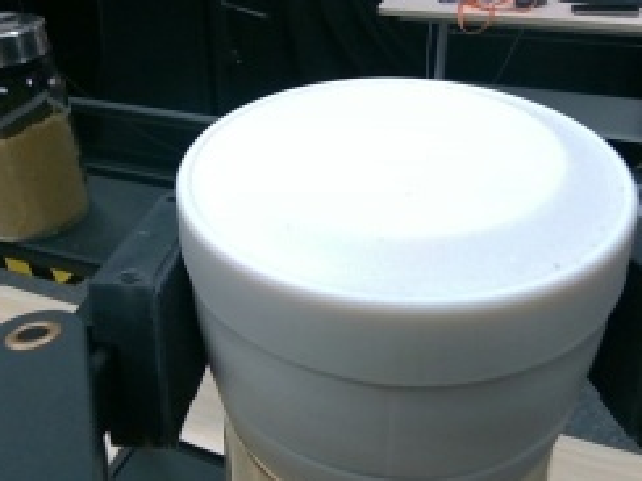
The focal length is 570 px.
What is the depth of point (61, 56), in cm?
178.6
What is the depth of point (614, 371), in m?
0.078
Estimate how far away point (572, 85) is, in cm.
203.1
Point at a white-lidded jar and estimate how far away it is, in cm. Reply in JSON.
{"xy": [406, 208], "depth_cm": 6.5}
